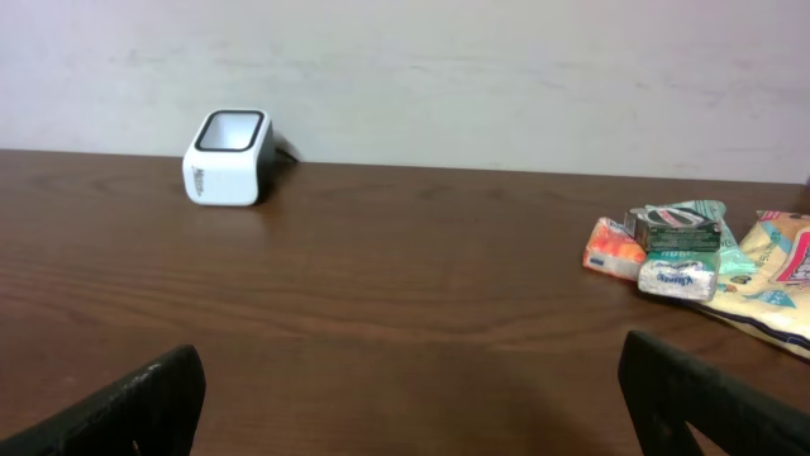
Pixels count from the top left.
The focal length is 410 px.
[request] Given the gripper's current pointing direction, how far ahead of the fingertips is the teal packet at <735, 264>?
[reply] 0.251 meters.
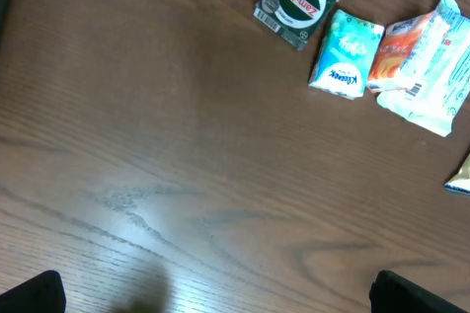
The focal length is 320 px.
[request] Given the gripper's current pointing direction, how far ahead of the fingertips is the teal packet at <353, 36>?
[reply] 0.276 meters.
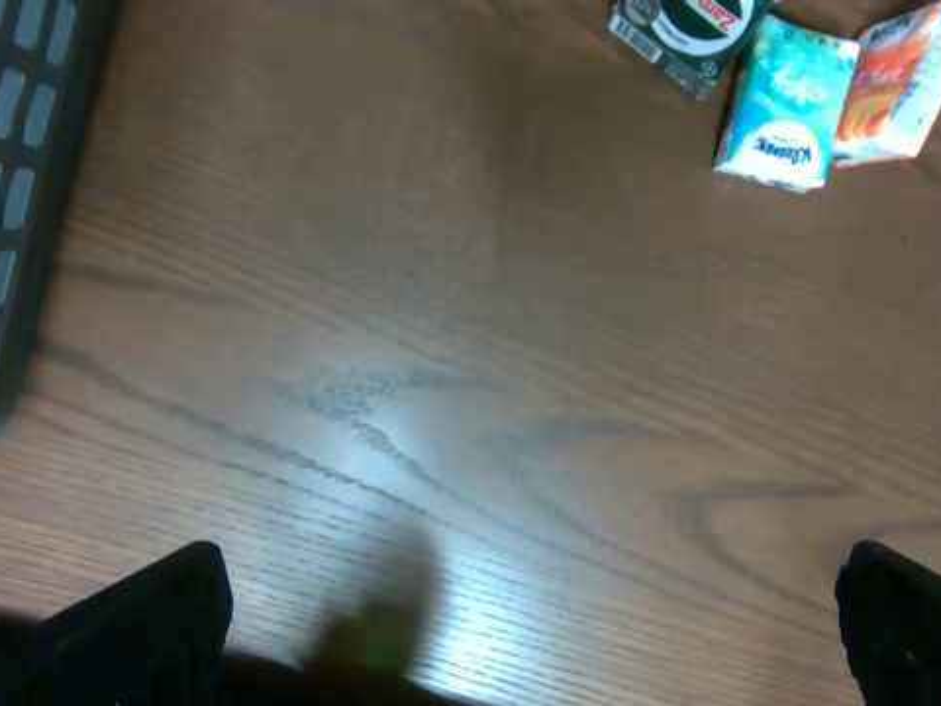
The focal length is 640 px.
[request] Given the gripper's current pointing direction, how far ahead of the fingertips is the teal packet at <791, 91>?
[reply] 0.269 meters.
